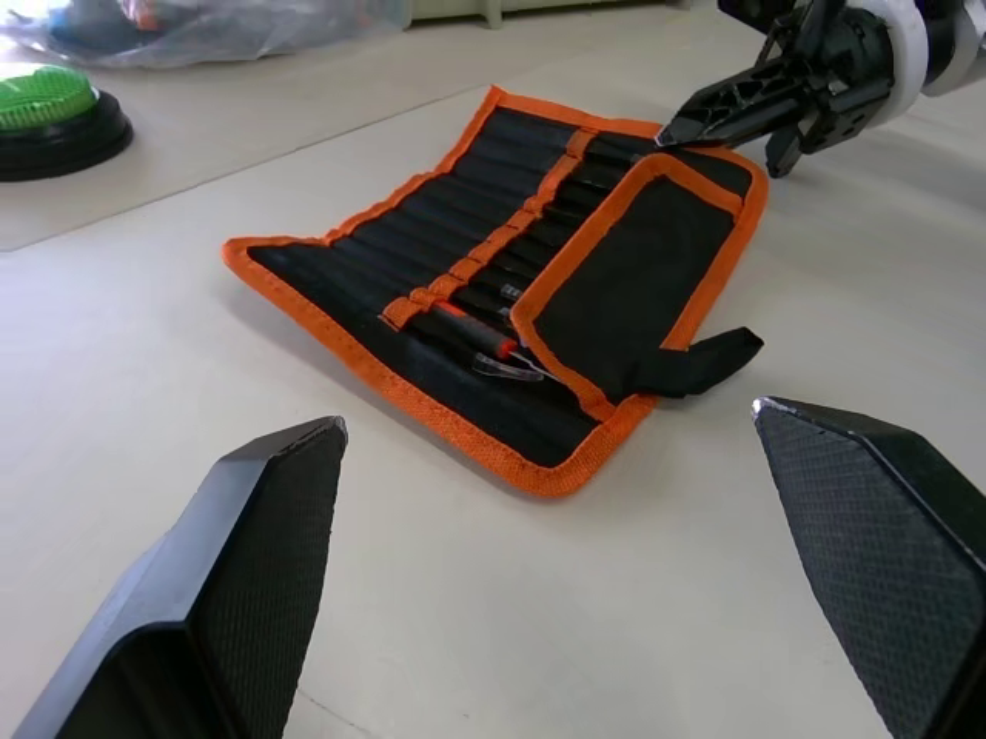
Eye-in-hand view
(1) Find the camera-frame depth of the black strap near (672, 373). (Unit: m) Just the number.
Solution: 0.222
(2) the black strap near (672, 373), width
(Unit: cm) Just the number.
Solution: 1.8
